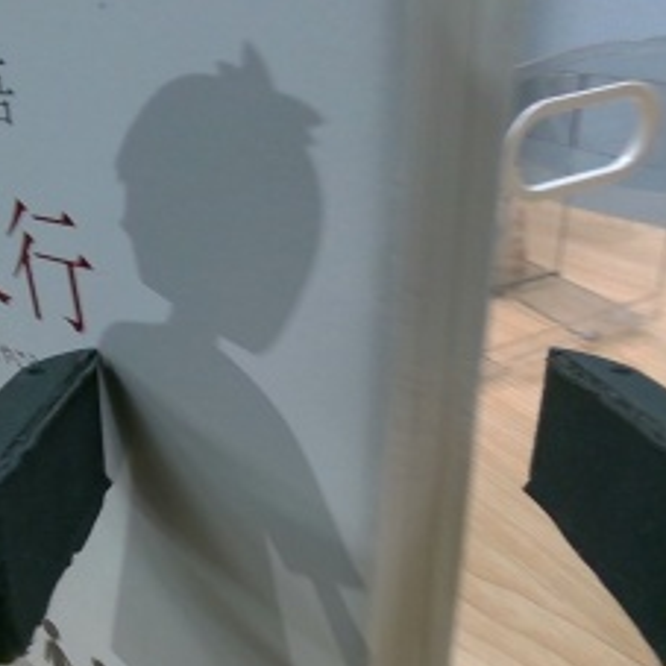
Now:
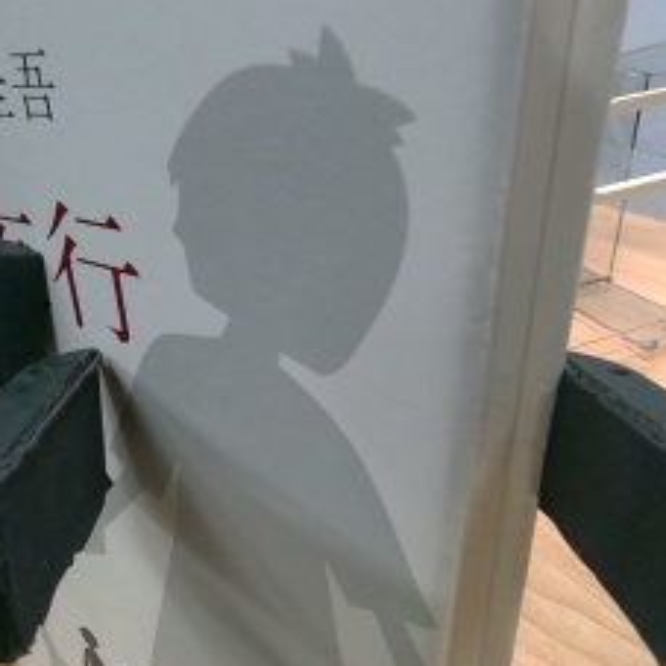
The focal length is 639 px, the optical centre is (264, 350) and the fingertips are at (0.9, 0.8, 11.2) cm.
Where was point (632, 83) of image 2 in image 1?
[570, 83]
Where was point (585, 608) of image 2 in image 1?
[521, 589]
